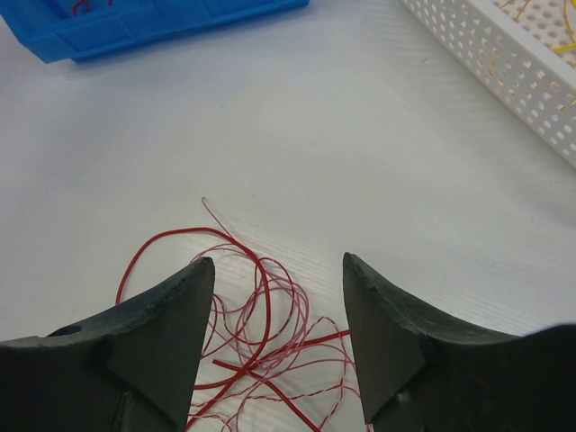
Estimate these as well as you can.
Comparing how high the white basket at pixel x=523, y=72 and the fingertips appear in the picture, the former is higher.
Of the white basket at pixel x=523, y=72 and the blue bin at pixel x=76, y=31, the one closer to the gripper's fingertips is the white basket.
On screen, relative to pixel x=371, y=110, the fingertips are lower.
